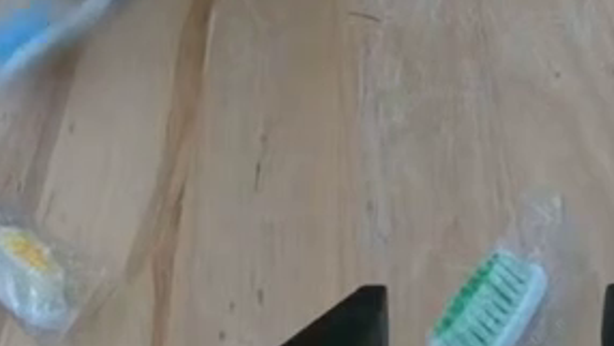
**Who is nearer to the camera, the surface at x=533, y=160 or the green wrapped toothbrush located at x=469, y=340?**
The green wrapped toothbrush located at x=469, y=340.

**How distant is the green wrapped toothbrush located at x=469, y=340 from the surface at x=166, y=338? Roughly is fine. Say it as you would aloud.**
Eight centimetres.

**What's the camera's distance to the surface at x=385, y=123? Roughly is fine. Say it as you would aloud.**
Twenty centimetres.

